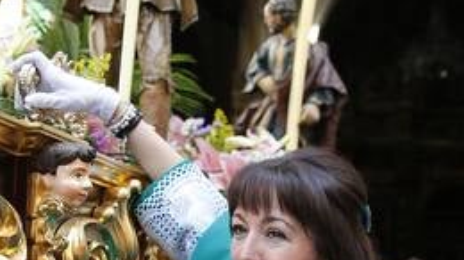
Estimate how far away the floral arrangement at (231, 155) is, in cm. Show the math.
Endpoints: (171, 116), (272, 156)
Physical size: about 28.1 cm
Size in pixels = sqrt((272 - 171)^2 + (156 - 116)^2) = 109 px
Focal length: about 1290 px
Depth = focal length * physical size / size in pixels = 1290 * 28.1 / 109 = 332.6 cm
